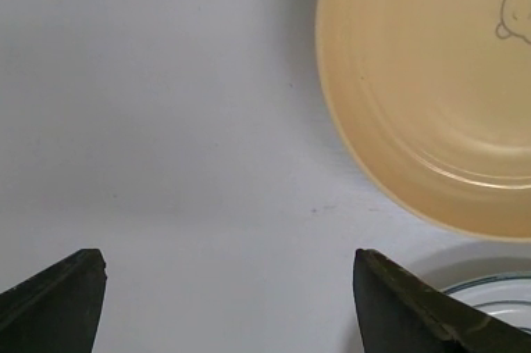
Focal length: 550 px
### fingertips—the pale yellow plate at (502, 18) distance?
165 mm.

